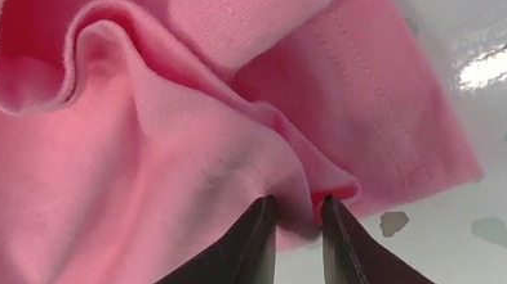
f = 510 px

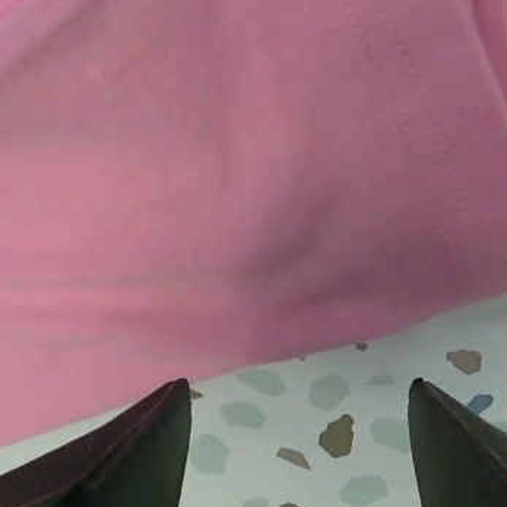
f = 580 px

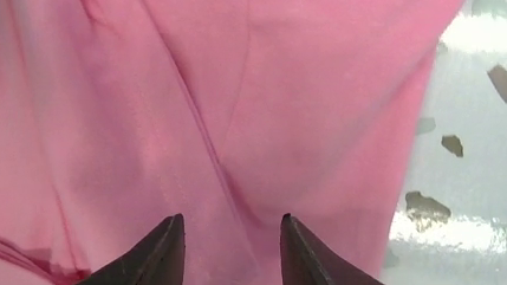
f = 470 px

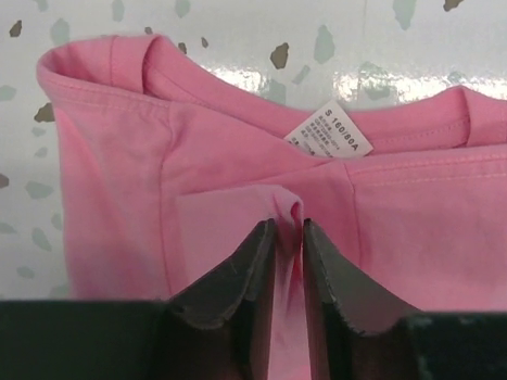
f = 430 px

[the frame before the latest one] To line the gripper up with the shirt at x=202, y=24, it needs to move 11 millimetres left.
